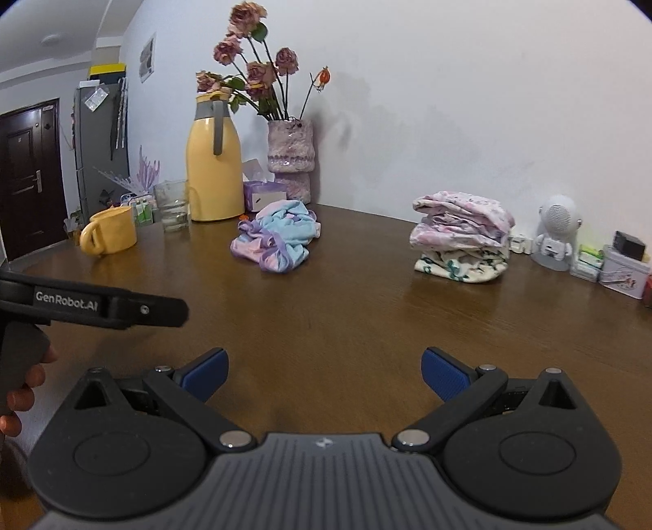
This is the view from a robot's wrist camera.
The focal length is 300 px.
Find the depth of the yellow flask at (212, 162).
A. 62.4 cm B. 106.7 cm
A
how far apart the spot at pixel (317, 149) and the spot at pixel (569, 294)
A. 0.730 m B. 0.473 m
A
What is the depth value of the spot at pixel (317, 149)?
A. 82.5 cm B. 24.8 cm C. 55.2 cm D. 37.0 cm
A
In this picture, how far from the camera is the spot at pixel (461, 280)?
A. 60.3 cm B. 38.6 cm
B
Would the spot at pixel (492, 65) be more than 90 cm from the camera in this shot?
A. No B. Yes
A
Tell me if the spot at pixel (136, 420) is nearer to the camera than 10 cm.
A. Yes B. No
A
